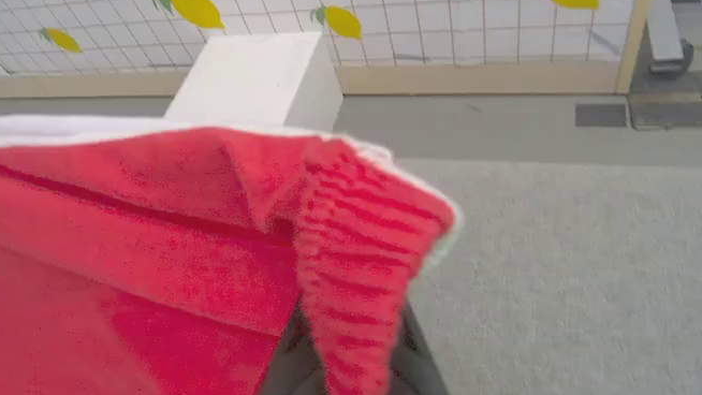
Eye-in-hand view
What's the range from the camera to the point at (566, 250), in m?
0.29
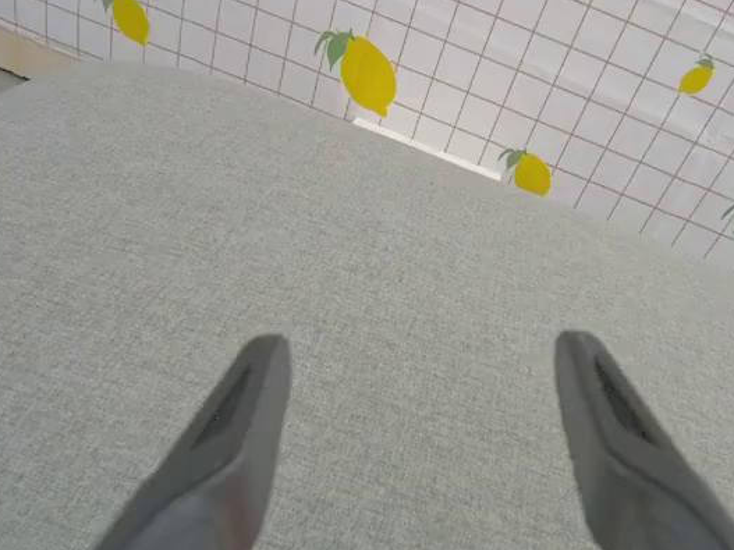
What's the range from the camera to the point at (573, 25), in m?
0.76
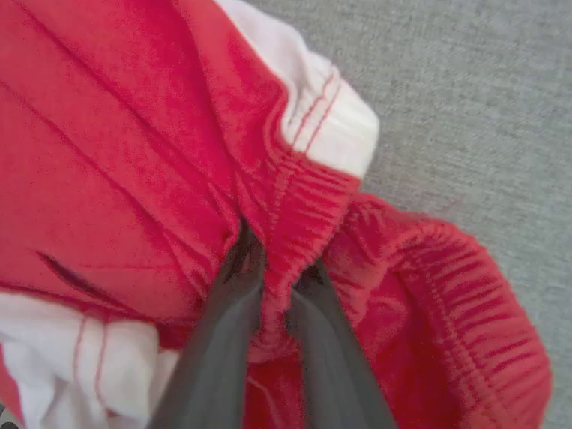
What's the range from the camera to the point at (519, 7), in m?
0.09
